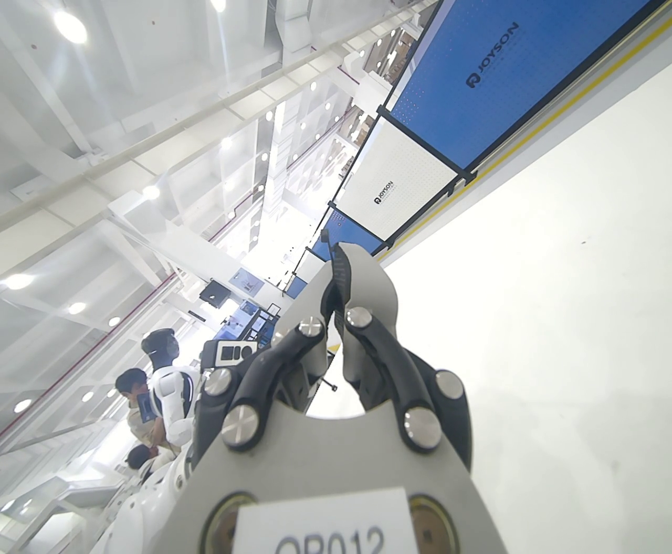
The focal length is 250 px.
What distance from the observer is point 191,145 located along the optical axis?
582.7 centimetres

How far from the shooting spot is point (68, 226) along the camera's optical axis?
4.399 meters

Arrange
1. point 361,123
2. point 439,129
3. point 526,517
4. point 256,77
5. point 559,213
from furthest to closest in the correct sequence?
point 361,123 > point 256,77 > point 439,129 > point 559,213 > point 526,517

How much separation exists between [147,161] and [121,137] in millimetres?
1166

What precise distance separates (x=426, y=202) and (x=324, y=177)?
656.7cm

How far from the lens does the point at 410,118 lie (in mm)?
2137

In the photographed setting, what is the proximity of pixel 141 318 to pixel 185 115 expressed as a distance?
593.0 cm

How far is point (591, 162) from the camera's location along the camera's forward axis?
27.2cm

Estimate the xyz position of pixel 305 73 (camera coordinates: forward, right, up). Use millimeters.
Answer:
(7568, -1075, 6204)

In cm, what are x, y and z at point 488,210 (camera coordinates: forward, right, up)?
(41.1, 25.9, 9.7)

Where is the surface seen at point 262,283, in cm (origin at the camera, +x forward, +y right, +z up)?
(560.3, -177.9, -39.1)

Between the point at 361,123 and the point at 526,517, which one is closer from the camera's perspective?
the point at 526,517

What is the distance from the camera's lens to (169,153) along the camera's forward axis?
5.592m

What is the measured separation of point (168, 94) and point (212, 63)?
154.4 cm

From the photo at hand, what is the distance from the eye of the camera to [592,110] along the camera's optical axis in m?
1.370

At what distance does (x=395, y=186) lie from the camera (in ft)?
9.019

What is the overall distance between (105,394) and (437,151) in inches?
416.41

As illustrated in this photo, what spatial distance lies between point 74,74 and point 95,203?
7.956ft

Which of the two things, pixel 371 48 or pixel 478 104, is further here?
pixel 371 48

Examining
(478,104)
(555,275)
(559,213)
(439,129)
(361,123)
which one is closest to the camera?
(555,275)

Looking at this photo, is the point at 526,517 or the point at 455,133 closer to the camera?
the point at 526,517

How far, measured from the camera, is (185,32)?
5.499 metres

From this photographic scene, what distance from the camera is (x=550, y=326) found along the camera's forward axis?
20.5 cm
